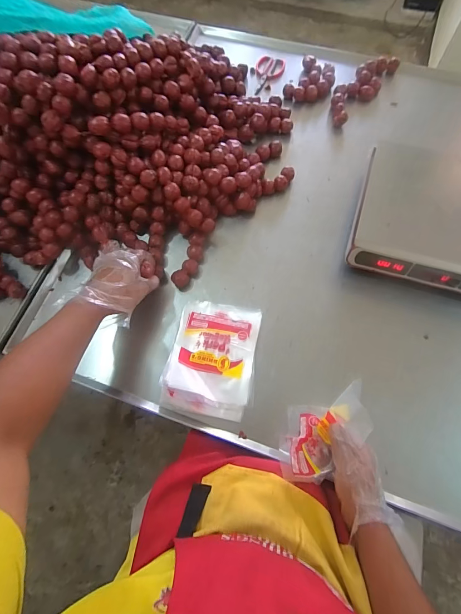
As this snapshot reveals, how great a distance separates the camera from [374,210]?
65.3 centimetres

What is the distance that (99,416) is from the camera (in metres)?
1.32

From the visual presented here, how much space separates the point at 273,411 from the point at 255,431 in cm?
5.1

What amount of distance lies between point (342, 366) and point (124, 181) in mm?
577

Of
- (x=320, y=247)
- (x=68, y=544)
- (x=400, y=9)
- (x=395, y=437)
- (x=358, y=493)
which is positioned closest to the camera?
(x=358, y=493)

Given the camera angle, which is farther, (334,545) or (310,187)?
(310,187)

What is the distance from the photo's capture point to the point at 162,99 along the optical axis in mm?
699

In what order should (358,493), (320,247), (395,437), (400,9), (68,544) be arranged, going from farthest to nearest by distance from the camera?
(400,9) → (68,544) → (320,247) → (395,437) → (358,493)

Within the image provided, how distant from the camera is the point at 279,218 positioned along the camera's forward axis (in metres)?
0.79

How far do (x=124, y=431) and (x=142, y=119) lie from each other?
111.7 cm

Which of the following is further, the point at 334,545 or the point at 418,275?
the point at 418,275

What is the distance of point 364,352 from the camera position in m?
0.66

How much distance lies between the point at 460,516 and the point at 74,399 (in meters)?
1.26

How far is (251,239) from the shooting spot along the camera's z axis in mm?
767

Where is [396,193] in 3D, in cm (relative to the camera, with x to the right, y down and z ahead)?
(32.4, -22.2, 65.0)

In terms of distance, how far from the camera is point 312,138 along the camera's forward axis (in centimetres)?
85.6

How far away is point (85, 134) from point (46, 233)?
0.693ft

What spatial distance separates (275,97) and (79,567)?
1.59 meters

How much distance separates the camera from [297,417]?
53.5 cm

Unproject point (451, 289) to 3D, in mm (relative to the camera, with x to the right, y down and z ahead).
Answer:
(442, -35, 667)

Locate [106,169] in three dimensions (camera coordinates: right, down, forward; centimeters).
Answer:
(-25.6, -28.2, 68.6)

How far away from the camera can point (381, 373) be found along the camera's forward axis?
647mm

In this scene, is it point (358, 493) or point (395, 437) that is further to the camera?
point (395, 437)
